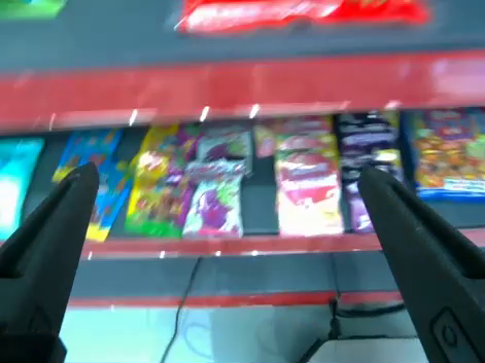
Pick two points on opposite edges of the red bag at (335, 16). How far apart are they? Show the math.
Physical size ≈ 18.0 cm
Opposite edges: (181, 16), (428, 16)
Size in the image = 428 − 181 = 247 px
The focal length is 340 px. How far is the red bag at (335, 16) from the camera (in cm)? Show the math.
Depth = focal length × physical size / size in the image = 340 × 18.0 / 247 = 24.8 cm
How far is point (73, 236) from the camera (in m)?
0.105
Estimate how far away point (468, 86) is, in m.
0.251
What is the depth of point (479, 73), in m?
0.245
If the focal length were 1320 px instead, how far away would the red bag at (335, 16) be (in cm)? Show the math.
Depth = focal length × physical size / size in the image = 1320 × 18.0 / 247 = 96.2 cm
